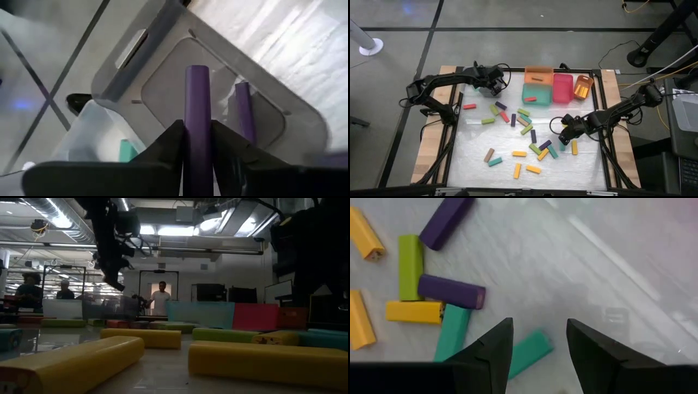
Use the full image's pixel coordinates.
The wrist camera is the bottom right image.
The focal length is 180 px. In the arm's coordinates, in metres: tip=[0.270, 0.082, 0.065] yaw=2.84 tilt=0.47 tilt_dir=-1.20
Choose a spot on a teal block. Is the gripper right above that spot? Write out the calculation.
Teal block: pixel (529, 351)
Spot straight below the gripper: (555, 316)
Gap right in the image ≈ -0.023 m
Gap up in the image ≈ -0.034 m
Image right, in the arm's axes = (cos(yaw), sin(yaw)) = (cos(2.84), sin(2.84)) = (-0.955, 0.297)
Image up, in the arm's axes = (-sin(yaw), cos(yaw)) = (-0.297, -0.955)
Move = gap right × image right + gap up × image up = -0.023 × (-0.955, 0.297) + (-0.034) × (-0.297, -0.955) = (0.032, 0.026) m
New position = tip + move = (0.270, 0.082) + (0.032, 0.026) = (0.302, 0.108) m
Length of the move = √(0.032² + 0.026²) = 0.041 m
Lined up (within 0.02 m)? 0.041 ≥ 0.02, so no
